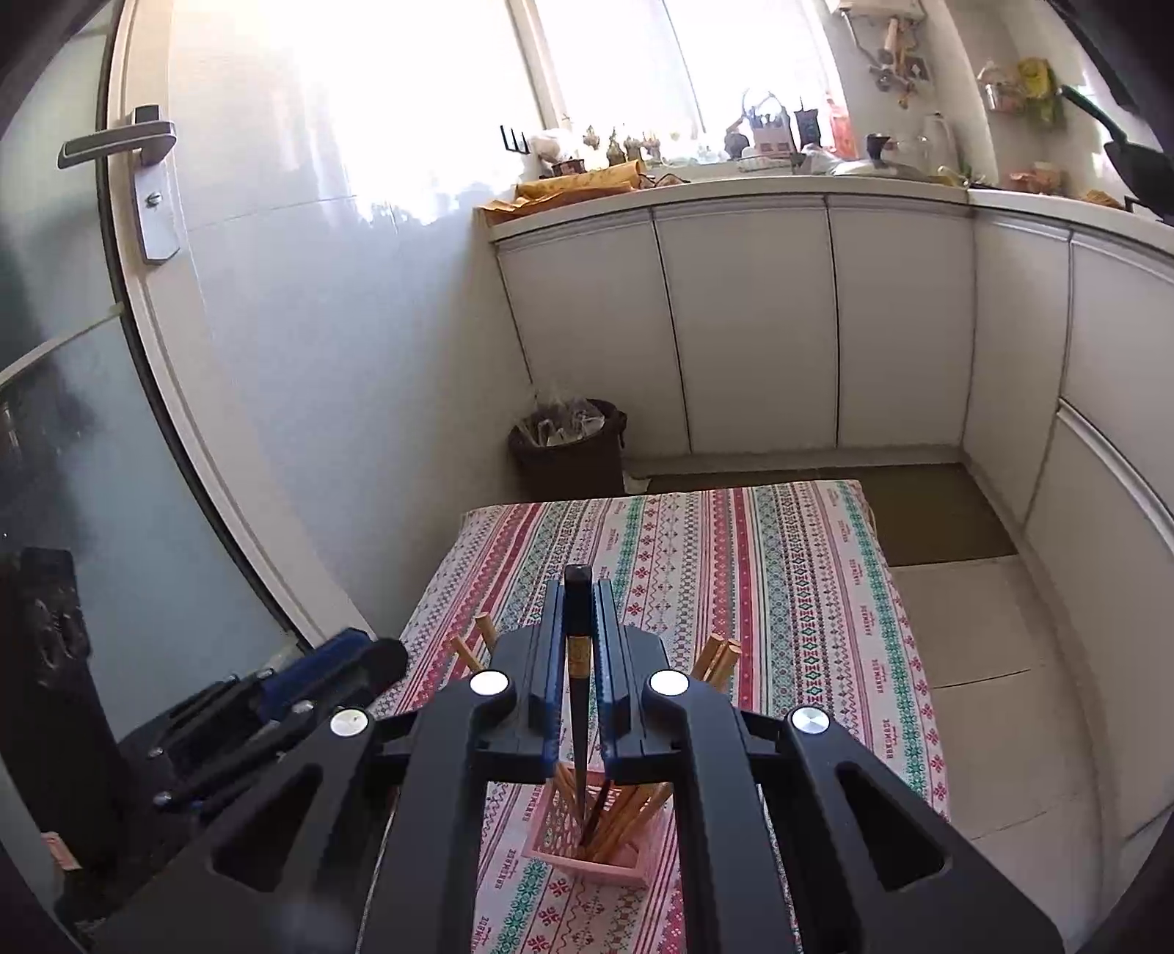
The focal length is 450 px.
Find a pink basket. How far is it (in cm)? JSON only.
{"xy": [552, 839], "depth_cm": 23.9}
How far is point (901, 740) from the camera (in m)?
0.274
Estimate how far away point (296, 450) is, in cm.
51.7
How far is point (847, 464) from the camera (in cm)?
107.6
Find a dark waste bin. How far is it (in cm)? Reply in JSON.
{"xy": [585, 468], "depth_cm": 99.9}
